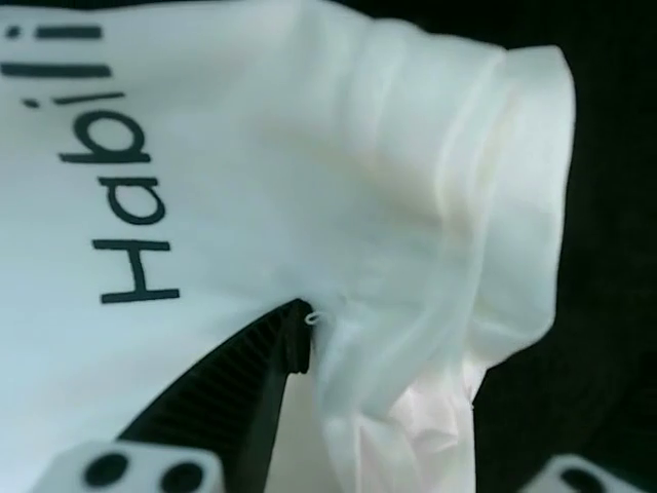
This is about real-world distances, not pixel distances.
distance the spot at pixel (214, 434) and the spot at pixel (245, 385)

0.015 m

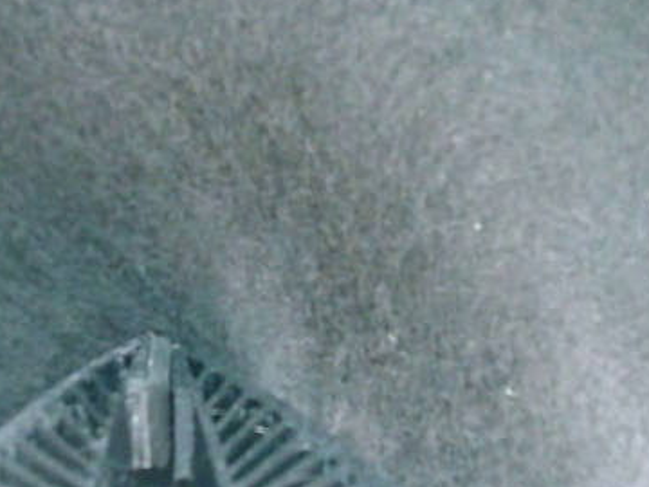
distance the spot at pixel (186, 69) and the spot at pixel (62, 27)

0.021 m

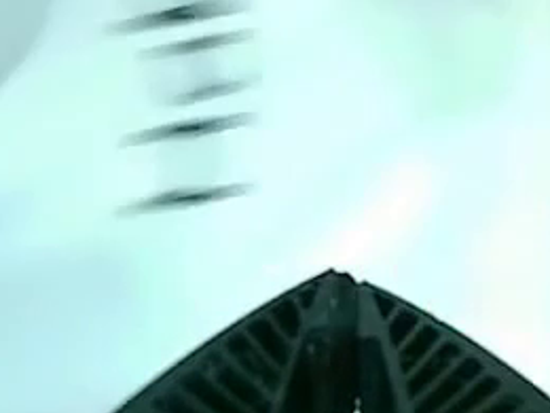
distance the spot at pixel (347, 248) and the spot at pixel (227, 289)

0.034 m

